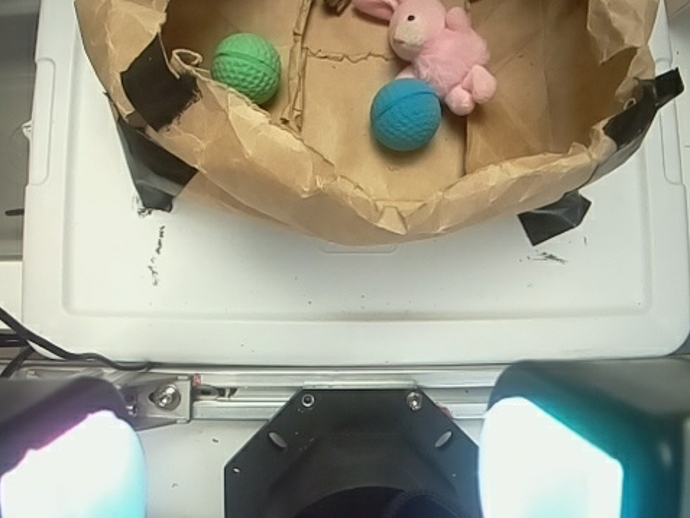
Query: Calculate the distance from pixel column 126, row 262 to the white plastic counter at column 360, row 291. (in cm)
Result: 14.2 centimetres
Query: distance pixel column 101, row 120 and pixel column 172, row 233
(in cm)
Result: 8.5 centimetres
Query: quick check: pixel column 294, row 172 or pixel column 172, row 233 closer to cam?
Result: pixel column 294, row 172
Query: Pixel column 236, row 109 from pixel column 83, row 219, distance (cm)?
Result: 16.7 centimetres
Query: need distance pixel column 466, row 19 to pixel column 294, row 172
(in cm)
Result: 16.5 centimetres
